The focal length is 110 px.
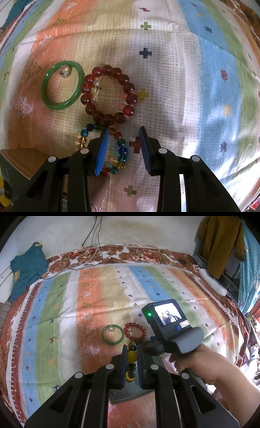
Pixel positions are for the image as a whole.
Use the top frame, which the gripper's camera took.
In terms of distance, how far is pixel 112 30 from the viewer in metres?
0.140

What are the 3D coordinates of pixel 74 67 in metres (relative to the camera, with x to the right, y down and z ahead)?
(-0.077, -0.054, 0.134)

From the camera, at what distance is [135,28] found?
14.0 centimetres

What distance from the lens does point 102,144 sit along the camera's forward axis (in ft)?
0.294

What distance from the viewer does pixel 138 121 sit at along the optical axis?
121 mm

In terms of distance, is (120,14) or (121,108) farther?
(120,14)

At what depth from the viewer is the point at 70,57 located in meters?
0.136

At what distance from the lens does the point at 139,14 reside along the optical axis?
145mm

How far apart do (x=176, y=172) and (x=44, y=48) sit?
252 millimetres

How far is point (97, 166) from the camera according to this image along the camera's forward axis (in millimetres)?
66

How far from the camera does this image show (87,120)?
0.125 m

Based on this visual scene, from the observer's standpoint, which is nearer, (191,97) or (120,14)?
(191,97)

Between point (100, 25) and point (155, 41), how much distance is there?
0.093m

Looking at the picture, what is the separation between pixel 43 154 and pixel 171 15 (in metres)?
0.324

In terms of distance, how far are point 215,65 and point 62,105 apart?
235mm

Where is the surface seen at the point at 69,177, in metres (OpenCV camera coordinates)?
(-0.036, 0.043, 0.049)

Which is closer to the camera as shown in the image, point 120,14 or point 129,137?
point 129,137
